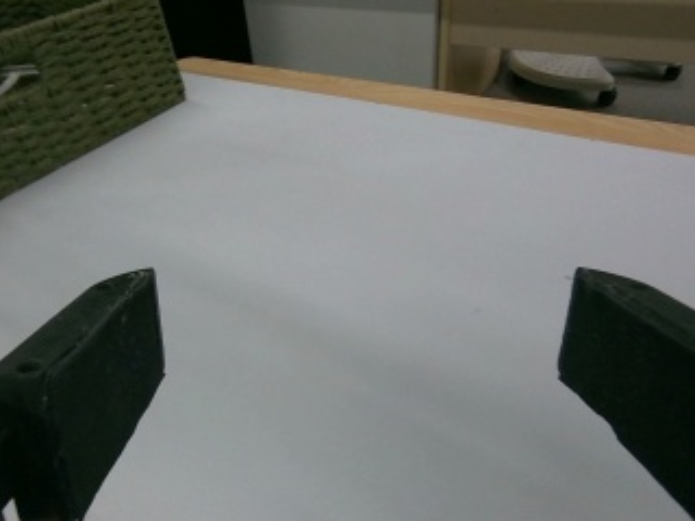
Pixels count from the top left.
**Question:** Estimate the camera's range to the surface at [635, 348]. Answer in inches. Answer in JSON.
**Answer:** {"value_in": 3.2}

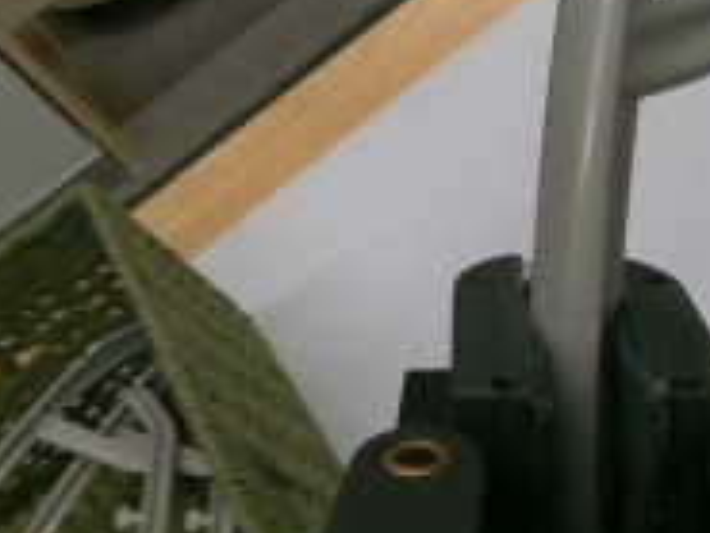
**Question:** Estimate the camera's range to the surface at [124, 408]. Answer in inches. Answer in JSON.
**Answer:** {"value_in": 15.2}

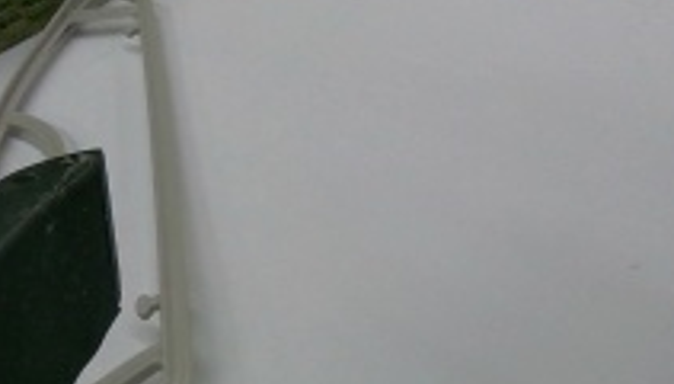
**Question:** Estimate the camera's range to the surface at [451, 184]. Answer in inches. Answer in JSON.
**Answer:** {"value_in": 12.5}

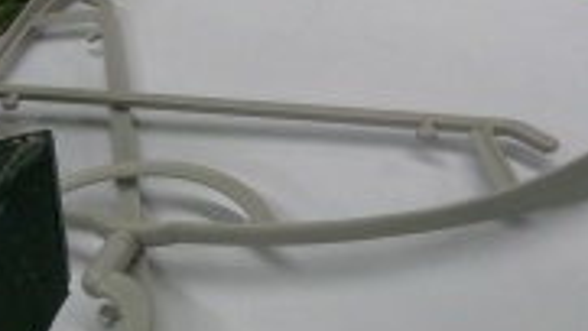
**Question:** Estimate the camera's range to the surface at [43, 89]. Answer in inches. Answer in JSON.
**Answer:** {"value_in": 16.1}

